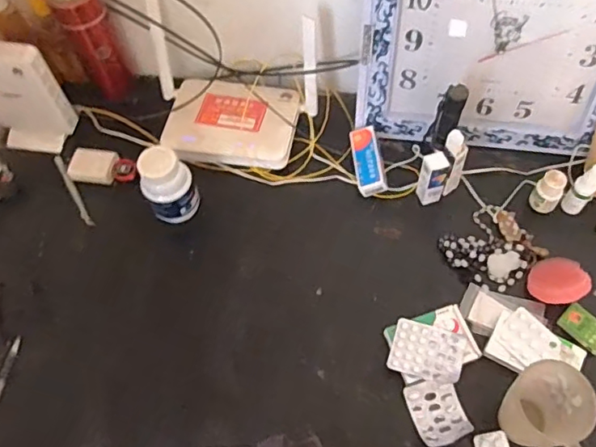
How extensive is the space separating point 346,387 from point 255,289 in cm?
17.7

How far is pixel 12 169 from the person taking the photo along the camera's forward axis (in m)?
0.860

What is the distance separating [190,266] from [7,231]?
274 mm

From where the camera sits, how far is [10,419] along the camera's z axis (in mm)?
699

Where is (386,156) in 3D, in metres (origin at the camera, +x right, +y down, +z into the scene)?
(0.138, -0.103, 0.831)

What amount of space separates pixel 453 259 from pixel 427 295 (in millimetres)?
64

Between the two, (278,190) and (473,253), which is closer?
(473,253)

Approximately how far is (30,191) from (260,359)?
0.436 m

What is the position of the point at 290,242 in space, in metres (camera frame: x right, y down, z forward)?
(-0.009, 0.027, 0.782)

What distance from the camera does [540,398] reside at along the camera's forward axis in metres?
0.627

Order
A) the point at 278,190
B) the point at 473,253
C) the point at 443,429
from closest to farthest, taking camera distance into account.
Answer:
1. the point at 443,429
2. the point at 473,253
3. the point at 278,190

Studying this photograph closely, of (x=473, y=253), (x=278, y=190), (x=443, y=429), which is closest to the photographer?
(x=443, y=429)

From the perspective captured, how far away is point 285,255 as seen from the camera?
772 mm

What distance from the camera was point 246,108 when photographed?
83.7 cm

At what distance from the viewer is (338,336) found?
0.708 m

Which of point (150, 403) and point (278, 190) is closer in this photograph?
point (150, 403)

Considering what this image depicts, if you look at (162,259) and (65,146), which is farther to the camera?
(65,146)

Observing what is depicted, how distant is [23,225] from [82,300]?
158 mm

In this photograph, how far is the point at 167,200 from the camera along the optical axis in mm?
757

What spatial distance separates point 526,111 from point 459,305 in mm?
315

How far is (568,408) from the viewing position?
0.583 m

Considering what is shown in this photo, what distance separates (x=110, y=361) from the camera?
2.348 feet

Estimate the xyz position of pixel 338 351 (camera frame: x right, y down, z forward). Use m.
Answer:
(0.053, 0.161, 0.697)
